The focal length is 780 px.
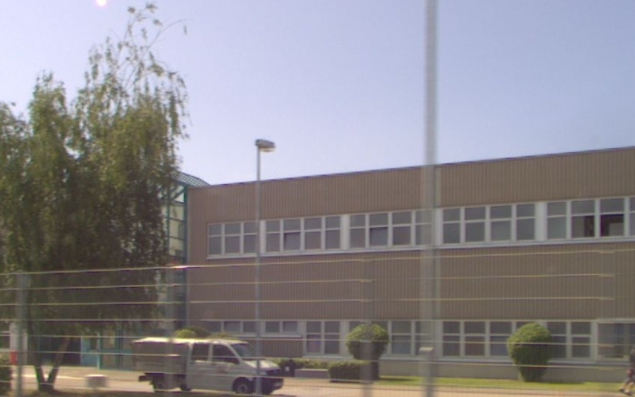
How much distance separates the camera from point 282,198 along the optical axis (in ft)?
143

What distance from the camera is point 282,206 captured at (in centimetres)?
4344

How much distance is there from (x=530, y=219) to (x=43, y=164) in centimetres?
2374

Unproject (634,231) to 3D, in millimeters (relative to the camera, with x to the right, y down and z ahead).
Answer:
(14232, 1481, 35952)

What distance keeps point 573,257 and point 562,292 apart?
5.25 ft

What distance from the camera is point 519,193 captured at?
1507 inches

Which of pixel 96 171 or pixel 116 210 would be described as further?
pixel 116 210

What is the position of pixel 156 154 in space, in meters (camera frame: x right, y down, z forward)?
(-4.68, -1.22, 23.01)

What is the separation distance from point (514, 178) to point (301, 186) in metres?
11.4

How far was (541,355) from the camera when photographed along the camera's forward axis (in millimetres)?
34669

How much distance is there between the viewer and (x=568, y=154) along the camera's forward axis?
123 ft

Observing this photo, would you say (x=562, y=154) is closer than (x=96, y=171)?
No

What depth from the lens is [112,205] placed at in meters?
25.9

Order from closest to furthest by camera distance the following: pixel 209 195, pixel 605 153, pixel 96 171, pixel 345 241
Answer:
pixel 96 171 < pixel 605 153 < pixel 345 241 < pixel 209 195

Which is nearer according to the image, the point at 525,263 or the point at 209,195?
the point at 525,263

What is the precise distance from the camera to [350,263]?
41.3 metres

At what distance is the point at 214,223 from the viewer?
45066mm

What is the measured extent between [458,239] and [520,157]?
4714 mm

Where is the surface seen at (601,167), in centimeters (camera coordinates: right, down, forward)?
(1293, -125, 3697)

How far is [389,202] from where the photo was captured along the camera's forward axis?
40925 mm

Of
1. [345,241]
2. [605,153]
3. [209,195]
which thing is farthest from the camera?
[209,195]

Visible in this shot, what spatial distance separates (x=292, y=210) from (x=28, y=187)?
21575 millimetres

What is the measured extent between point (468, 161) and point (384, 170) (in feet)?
14.3
